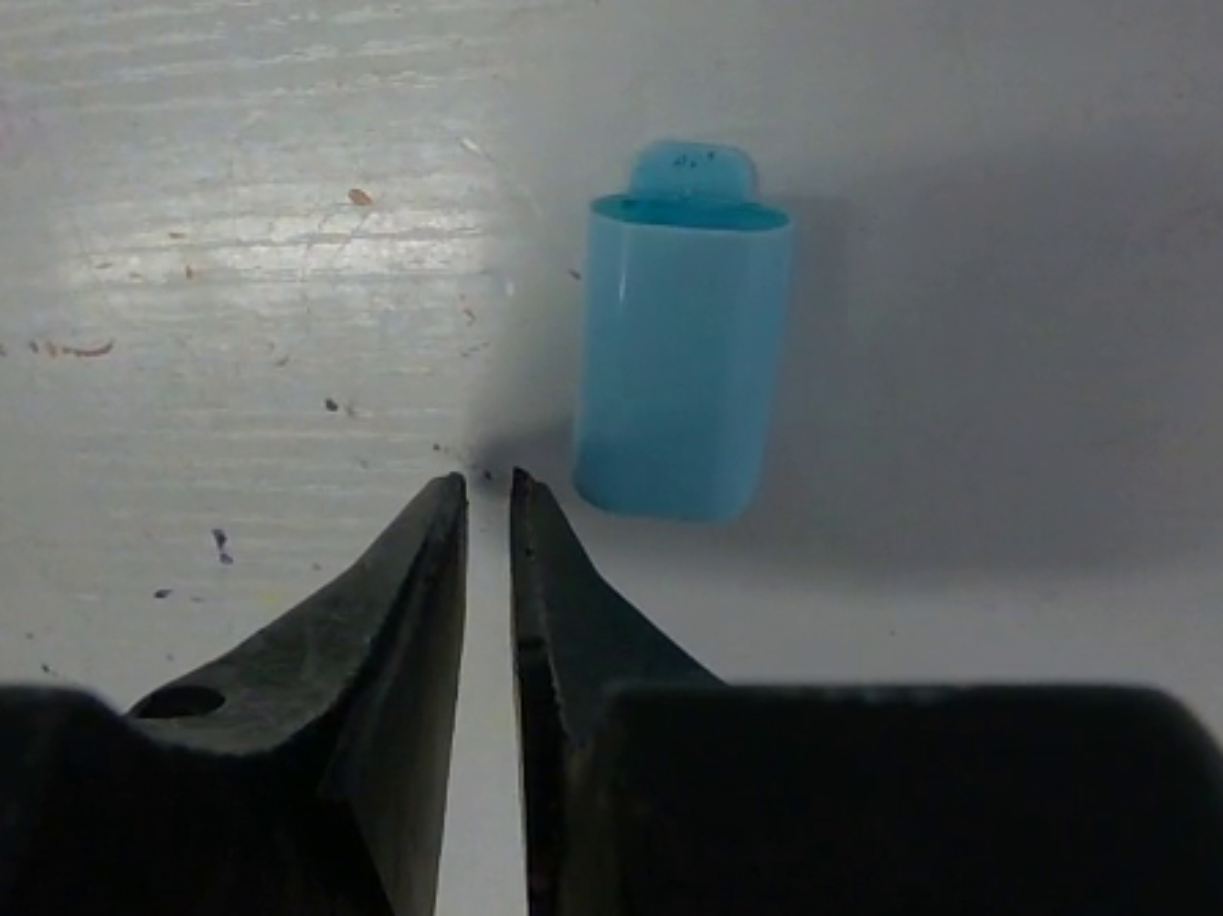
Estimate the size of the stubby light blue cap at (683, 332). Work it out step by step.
True size ≈ 4.7 cm
Endpoints: (671, 515), (697, 143)
Size in the image = √((697 − 671)² + (515 − 143)²) = 373 px
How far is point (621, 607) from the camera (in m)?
0.099
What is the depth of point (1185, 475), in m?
0.140
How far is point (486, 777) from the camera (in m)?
0.183
